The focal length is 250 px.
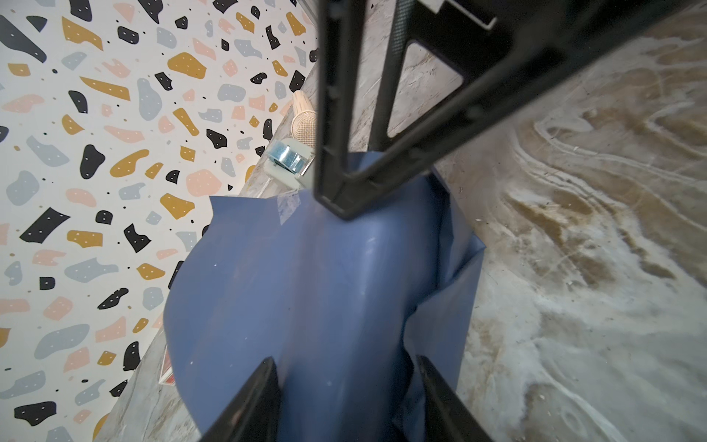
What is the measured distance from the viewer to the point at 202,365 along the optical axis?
0.139 metres

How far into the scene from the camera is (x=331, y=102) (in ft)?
0.216

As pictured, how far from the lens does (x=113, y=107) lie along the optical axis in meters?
0.413

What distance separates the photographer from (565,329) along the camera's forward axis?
11.0 cm

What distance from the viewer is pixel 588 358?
0.333 ft

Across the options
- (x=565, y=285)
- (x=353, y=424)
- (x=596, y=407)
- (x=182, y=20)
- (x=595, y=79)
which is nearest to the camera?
(x=353, y=424)

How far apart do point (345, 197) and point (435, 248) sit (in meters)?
0.052

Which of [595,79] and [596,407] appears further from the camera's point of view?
[595,79]

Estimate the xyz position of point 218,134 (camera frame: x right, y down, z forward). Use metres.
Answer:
(-0.274, -0.195, 0.520)

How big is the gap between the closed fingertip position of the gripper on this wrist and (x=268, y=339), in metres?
0.042

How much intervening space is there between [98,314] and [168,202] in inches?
8.00

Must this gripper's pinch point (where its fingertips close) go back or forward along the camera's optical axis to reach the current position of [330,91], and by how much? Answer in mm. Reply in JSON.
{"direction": "back", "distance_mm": 30}

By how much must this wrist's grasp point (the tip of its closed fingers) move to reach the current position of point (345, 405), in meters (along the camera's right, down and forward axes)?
(0.000, -0.005, -0.023)

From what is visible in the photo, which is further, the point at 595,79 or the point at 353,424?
the point at 595,79

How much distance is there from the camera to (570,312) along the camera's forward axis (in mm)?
111

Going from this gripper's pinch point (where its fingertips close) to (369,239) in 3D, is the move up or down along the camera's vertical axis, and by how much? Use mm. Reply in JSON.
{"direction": "up", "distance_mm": 49}

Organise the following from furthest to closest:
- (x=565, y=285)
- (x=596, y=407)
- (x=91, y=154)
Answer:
(x=91, y=154), (x=565, y=285), (x=596, y=407)

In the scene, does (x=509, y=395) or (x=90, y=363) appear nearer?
(x=509, y=395)

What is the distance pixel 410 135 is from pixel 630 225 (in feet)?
0.408

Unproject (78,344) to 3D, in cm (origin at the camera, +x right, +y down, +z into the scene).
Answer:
(-43.7, 16.6, 39.8)

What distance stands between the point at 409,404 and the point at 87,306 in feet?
1.818

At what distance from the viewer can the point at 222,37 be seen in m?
0.515

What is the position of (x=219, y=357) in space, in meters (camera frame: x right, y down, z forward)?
(-0.069, 0.062, 0.132)

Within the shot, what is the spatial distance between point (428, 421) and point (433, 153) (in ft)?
0.251

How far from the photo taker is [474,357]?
126 millimetres

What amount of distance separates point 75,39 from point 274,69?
1.086 feet

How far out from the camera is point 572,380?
0.101 m
